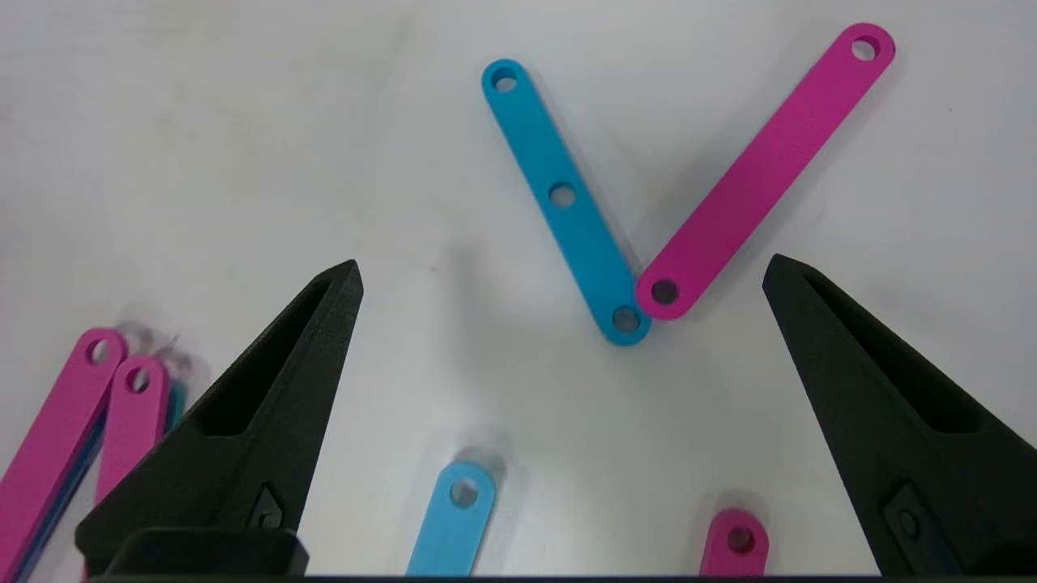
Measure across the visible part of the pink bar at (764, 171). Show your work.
True size ≈ 1.9 cm
Opposite edges: (742, 153), (786, 188)
Size in pixels = √((786 - 742)² + (188 - 153)²) = 56 px
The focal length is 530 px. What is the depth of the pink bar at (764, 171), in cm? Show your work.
Distance from the camera = focal length · true size / size in pixels = 530 · 1.9 / 56 = 18.0 cm
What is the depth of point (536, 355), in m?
0.191
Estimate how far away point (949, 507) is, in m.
0.070
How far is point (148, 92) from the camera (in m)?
0.220
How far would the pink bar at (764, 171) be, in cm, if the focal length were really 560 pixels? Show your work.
Distance from the camera = focal length · true size / size in pixels = 560 · 1.9 / 56 = 19.0 cm
